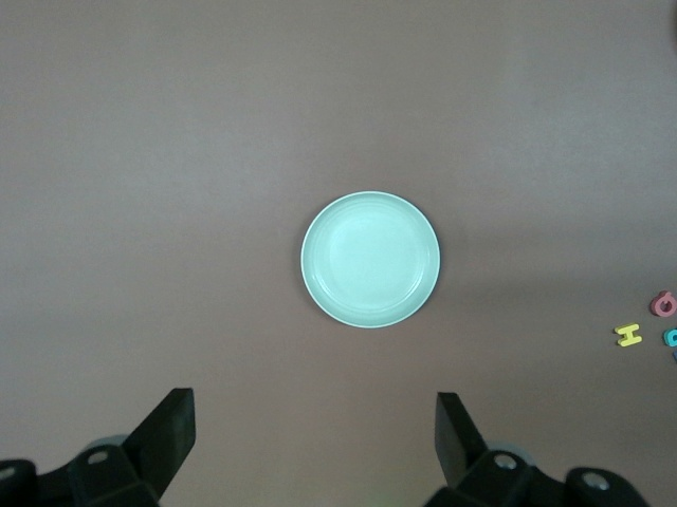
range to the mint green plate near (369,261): 61.2 cm
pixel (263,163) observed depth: 59.7 cm
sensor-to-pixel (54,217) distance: 61.2 cm
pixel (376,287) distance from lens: 61.8 cm
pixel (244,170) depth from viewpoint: 59.9 cm
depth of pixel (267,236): 61.3 cm
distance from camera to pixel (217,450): 66.5 cm
